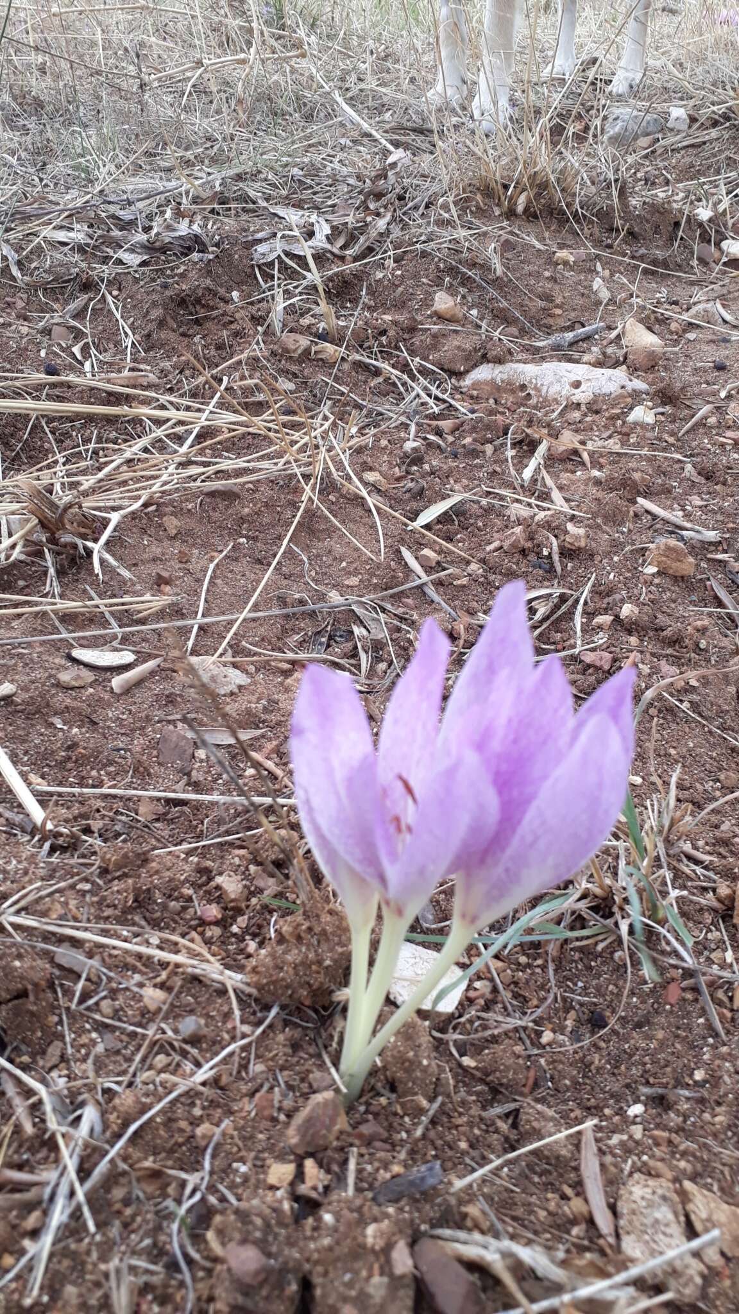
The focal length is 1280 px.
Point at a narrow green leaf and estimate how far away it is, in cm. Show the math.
Position in the image: (503, 944)
Opposite edges: (432, 1005), (568, 892)
Size in the image = sqrt((568 - 432)**2 + (1005 - 892)**2) = 177 px
Real size ~ 4.3 cm
Distance from the camera = focal length * real size / size in the image = 1280 * 4.3 / 177 = 31.1 cm
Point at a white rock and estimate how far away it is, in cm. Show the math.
Position in the image: (555, 380)
Opposite edges: (466, 376), (647, 385)
Size in the image = sqrt((647 - 466)**2 + (385 - 376)**2) = 181 px
Real size ~ 9.5 cm
Distance from the camera = focal length * real size / size in the image = 1280 * 9.5 / 181 = 67.2 cm
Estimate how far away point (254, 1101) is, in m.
0.279
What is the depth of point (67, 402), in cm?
59.2
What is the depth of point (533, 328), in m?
0.725
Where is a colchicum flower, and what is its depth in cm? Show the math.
Position in the image: (453, 795)
Opposite edges: (342, 1075), (555, 657)
Size in the image = sqrt((555 - 342)**2 + (1075 - 657)**2) = 469 px
Real size ~ 8.6 cm
Distance from the camera = focal length * real size / size in the image = 1280 * 8.6 / 469 = 23.5 cm
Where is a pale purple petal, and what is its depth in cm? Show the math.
Position in the image: (335, 772)
Opposite edges: (317, 666), (378, 887)
Size in the image = sqrt((378 - 317)**2 + (887 - 666)**2) = 229 px
Real size ~ 4.2 cm
Distance from the camera = focal length * real size / size in the image = 1280 * 4.2 / 229 = 23.5 cm
